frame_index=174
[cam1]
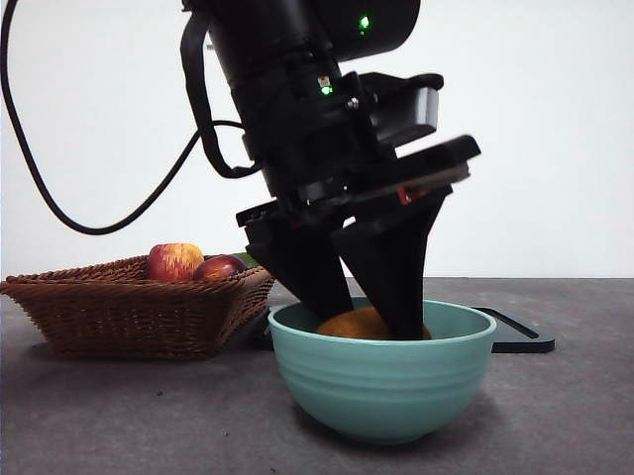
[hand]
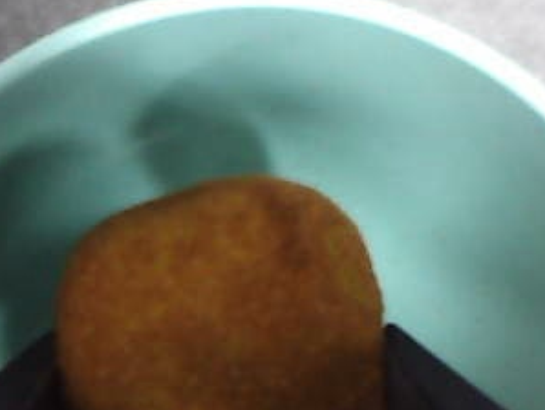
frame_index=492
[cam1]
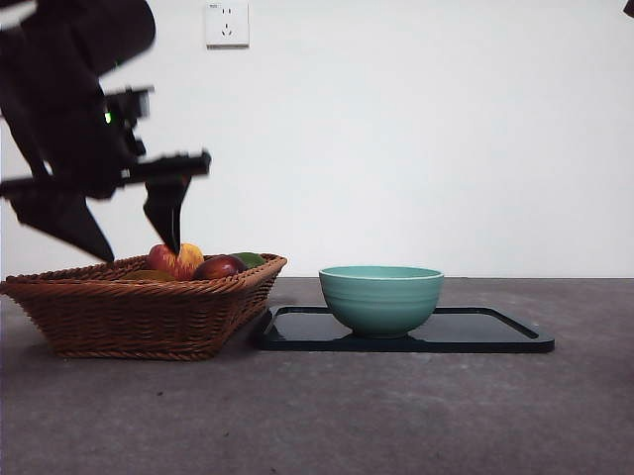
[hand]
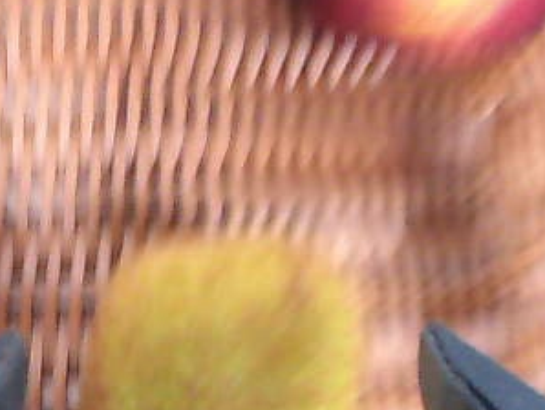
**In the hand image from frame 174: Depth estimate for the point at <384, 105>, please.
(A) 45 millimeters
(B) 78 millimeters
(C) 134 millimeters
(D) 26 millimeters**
(C) 134 millimeters

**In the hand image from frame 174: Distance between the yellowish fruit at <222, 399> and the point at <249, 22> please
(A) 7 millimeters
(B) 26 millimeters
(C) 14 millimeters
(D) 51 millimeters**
(D) 51 millimeters

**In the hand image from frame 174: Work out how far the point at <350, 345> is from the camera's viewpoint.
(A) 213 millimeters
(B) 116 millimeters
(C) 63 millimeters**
(B) 116 millimeters

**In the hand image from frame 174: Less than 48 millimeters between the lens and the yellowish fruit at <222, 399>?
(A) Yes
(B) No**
(B) No

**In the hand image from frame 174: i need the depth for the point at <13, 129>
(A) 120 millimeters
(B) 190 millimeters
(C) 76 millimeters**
(A) 120 millimeters

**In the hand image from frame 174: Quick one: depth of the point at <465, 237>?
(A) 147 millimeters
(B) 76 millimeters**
(A) 147 millimeters

